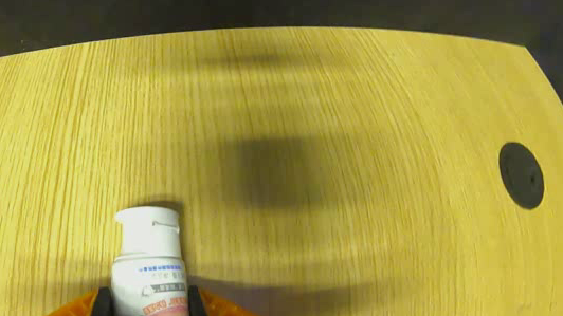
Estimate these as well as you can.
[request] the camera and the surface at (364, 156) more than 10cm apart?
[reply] yes
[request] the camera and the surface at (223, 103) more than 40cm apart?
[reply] no
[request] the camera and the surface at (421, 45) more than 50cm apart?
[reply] no
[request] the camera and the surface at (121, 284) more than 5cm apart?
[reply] yes
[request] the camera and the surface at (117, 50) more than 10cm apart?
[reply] yes
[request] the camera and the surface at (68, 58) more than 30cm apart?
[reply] no
